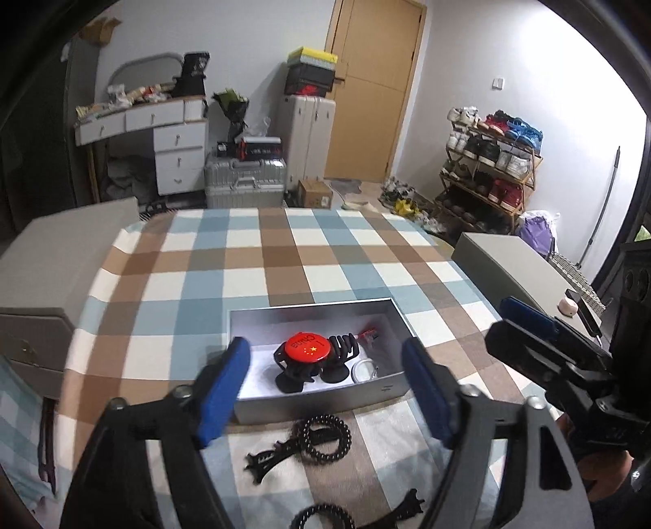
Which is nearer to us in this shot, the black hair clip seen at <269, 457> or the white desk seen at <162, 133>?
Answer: The black hair clip sits closer.
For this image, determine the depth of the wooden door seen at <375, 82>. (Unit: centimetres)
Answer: It's roughly 172.4 cm from the lens.
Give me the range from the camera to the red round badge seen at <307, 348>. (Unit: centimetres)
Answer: Roughly 22.6 cm.
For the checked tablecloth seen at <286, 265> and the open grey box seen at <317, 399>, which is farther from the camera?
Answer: The checked tablecloth is more distant.
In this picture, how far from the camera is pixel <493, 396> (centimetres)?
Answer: It's roughly 25.7 cm from the lens.
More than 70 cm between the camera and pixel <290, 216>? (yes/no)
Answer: No.
